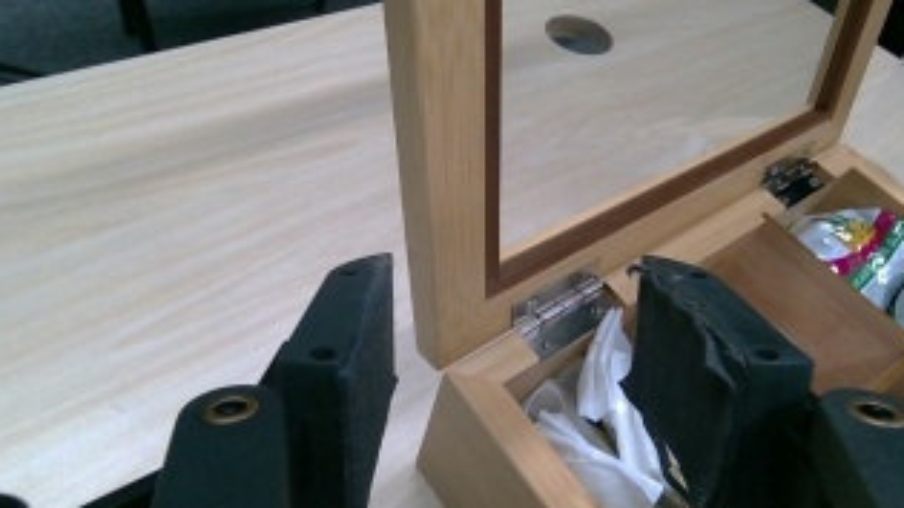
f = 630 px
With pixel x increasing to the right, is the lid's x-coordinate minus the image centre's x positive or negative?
positive
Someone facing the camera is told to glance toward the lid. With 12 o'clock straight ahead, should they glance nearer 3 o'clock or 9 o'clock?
9 o'clock
